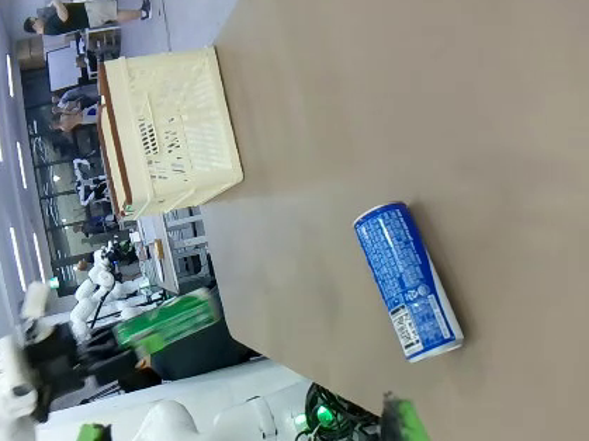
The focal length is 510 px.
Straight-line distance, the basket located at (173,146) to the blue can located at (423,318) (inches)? ~22.2 in.
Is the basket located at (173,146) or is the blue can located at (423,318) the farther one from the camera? The basket.
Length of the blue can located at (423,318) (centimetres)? ~13.1 cm.
